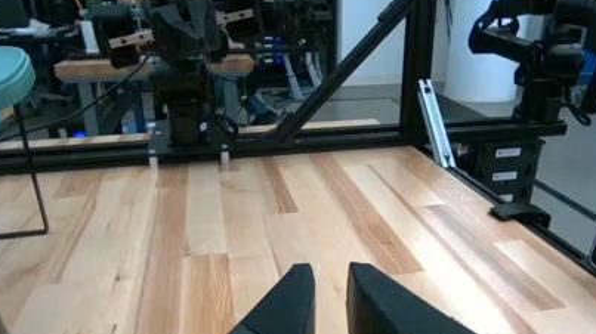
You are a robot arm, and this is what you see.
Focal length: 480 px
closer one? the spot at (87, 318) / the spot at (459, 257)
Tell me briefly.
Answer: I'd say the spot at (87, 318).
0.3 m: is the spot at (499, 135) farther than that from the camera? Answer yes or no.
Answer: yes
What distance separates the spot at (385, 250) from the camera? Tell me briefly.
Answer: The camera is 0.474 m from the spot at (385, 250).
Is the spot at (48, 275) less than 1 m from the camera? Answer yes or no.
Answer: yes
